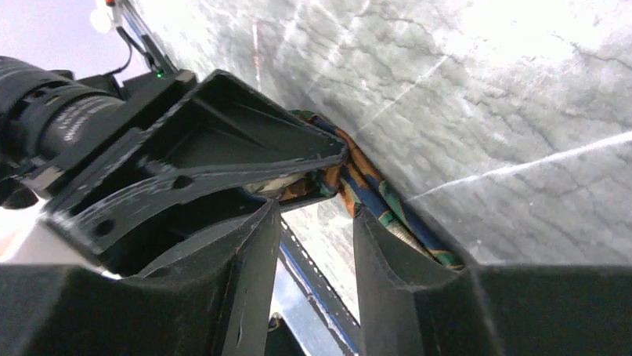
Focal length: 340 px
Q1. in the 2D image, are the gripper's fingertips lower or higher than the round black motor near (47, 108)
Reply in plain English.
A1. The gripper's fingertips are lower in the 2D image.

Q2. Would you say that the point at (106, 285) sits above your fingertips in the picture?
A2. No.

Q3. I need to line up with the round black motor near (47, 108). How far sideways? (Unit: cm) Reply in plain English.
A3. To line the gripper up with the round black motor near (47, 108), it needs to move 13.4 centimetres left.

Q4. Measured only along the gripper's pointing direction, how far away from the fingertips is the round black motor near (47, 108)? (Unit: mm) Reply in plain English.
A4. The remaining forward travel before the fingers are even with the round black motor near (47, 108) is 47 millimetres.

